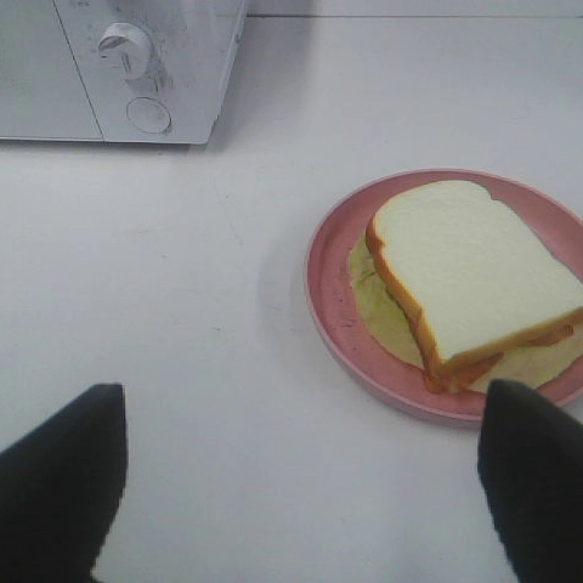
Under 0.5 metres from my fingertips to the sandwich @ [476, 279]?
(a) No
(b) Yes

b

